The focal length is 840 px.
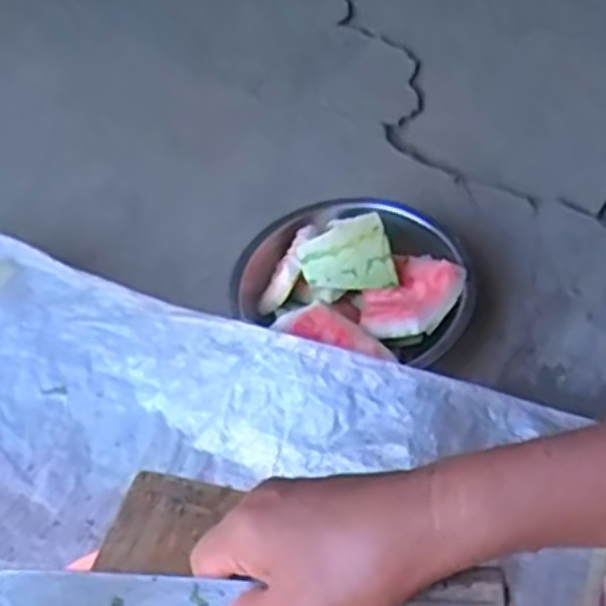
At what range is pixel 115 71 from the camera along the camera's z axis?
130.7cm

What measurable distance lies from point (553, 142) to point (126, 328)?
0.621 meters

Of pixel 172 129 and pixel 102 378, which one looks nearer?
pixel 102 378

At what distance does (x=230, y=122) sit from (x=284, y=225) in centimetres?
28.3

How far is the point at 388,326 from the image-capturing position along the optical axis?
0.883 meters

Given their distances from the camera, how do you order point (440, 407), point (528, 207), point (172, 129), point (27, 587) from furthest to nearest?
point (172, 129), point (528, 207), point (440, 407), point (27, 587)

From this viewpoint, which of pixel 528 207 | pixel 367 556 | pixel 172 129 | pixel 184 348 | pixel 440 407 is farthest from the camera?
pixel 172 129

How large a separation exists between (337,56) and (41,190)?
0.477m

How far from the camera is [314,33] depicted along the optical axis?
1.325 m

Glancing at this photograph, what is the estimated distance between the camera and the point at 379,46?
1.296 meters

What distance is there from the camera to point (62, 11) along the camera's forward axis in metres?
1.495

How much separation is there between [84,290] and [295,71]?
50.5 centimetres

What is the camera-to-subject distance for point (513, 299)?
3.202ft

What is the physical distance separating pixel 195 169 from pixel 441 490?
0.901 m

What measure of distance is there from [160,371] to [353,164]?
397 mm

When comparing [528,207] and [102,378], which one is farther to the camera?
[528,207]

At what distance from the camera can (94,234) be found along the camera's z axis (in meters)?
1.116

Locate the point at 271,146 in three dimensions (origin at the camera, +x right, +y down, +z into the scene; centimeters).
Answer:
(-4.4, -21.6, 117.1)

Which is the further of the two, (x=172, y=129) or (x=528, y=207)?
(x=172, y=129)

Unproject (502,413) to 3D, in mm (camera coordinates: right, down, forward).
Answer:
(191, 106, 795)

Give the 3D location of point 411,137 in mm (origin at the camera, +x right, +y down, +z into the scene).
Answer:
(153, -233, 1182)

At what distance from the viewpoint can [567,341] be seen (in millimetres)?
924

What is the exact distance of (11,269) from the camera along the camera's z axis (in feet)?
3.370
